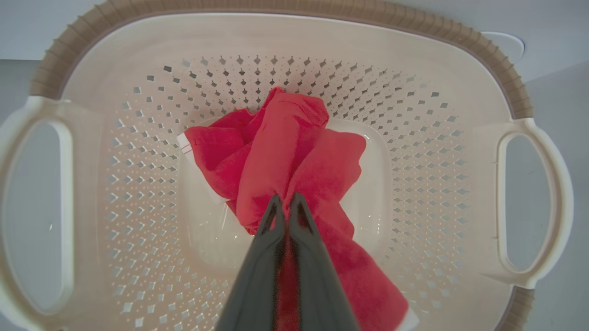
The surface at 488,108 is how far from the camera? 14 cm.
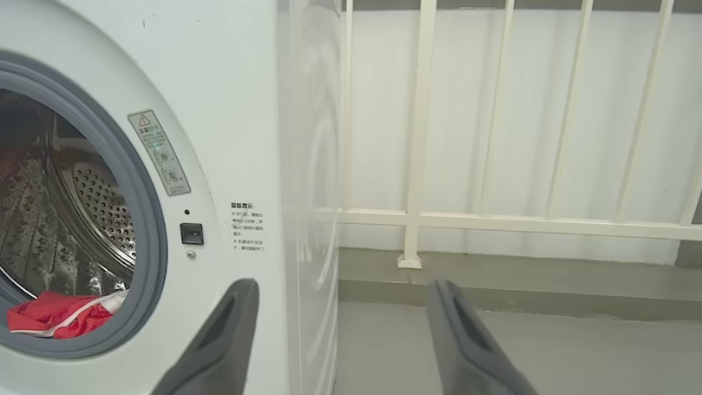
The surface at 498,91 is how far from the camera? 112 cm.
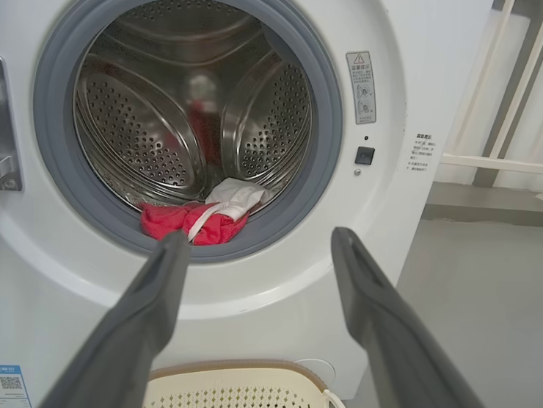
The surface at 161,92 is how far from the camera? 69 cm.
